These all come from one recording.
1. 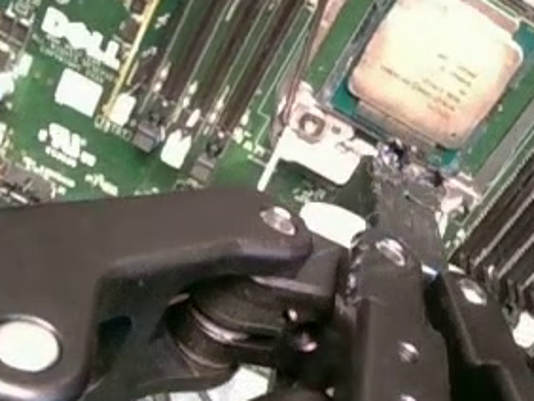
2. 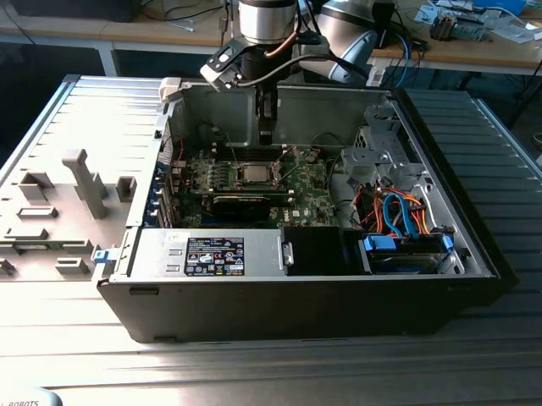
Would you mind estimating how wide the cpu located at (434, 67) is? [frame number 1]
4.3 centimetres
